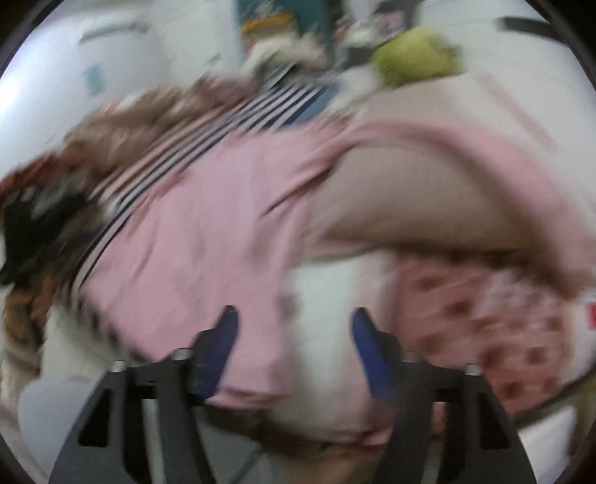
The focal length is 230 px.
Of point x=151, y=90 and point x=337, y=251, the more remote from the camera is point x=151, y=90.
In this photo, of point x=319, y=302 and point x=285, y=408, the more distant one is point x=319, y=302.
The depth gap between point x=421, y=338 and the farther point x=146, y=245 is 5.8 in.
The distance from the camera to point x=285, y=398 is 6.2 in.
